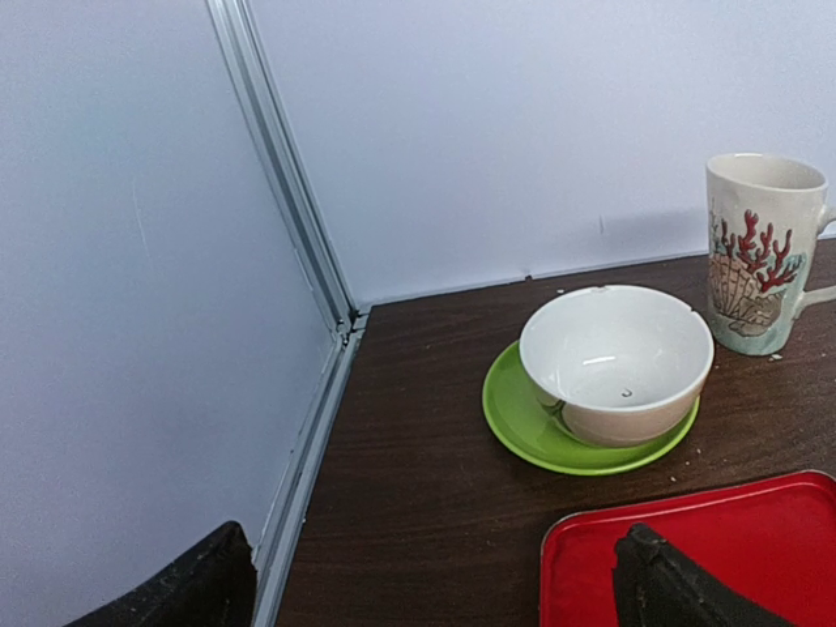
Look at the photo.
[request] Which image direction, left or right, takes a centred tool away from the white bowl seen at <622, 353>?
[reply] left
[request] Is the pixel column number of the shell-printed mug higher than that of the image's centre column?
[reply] yes
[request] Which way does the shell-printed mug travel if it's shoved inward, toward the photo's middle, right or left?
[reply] left
